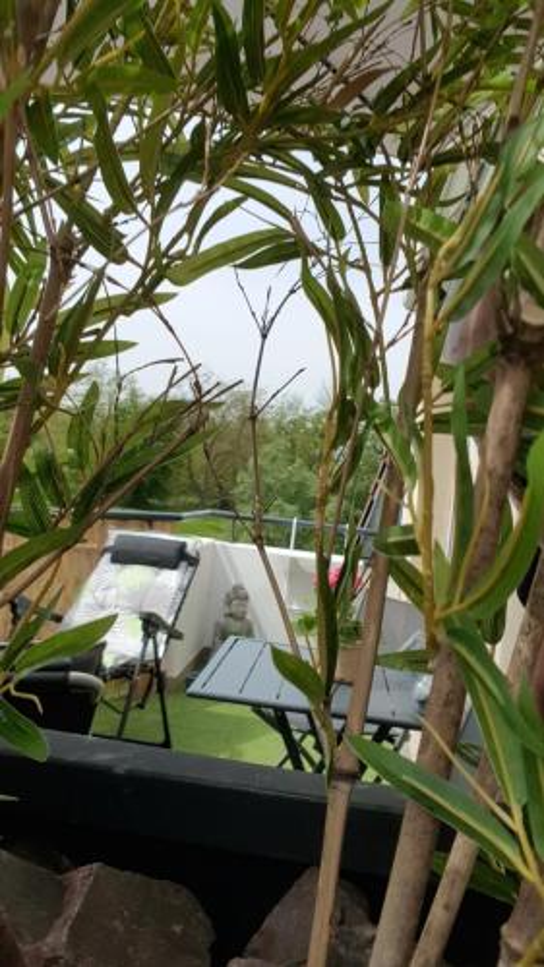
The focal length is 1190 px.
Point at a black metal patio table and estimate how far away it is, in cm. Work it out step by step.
Location: (285, 701)
Endpoints: (198, 675), (421, 714)
Size in pixels = sqrt((421 - 198)^2 + (714 - 675)^2) = 226 px
Actual size ≈ 83.2 cm
Distance = focal length * actual size / size in pixels = 1190 * 83.2 / 226 = 438.1 cm
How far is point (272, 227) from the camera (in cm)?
256.8
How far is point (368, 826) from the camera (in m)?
2.69
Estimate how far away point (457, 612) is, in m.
2.24
